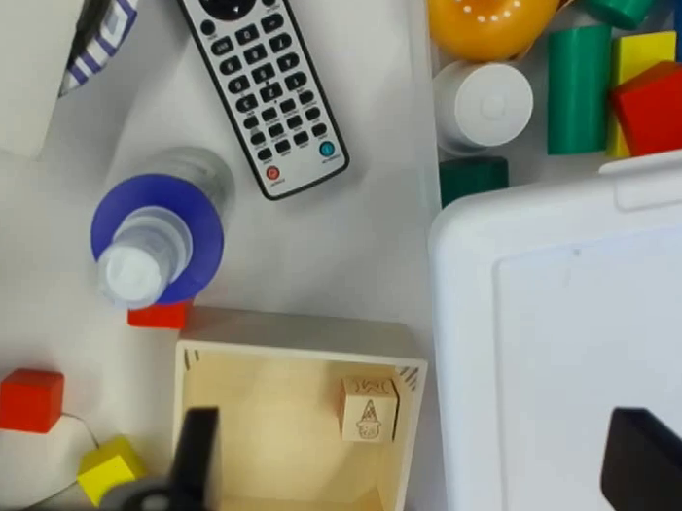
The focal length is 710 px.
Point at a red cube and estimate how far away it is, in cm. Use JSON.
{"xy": [31, 400], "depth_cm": 40.5}
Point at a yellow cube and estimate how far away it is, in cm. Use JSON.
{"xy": [109, 468], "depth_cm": 42.4}
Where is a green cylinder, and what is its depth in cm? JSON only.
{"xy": [579, 88], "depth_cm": 35.3}
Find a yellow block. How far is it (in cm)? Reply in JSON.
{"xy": [641, 55], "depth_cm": 35.4}
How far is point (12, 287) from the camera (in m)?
0.411
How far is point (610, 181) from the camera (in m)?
0.283
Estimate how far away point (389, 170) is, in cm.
39.4
